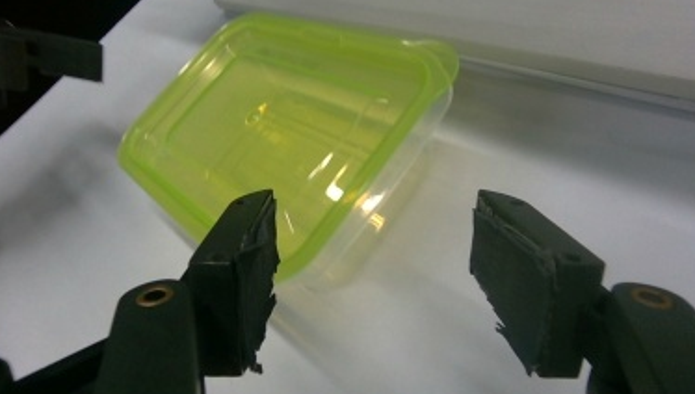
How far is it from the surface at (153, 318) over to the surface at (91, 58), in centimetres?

23.6 cm.

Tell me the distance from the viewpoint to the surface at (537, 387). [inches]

5.1 in.

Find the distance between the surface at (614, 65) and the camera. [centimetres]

16.0 cm.

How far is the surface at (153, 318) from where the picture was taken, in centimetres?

6.3 cm.

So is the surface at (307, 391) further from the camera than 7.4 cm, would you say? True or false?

True.

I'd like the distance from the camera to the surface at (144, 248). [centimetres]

24.1 cm.

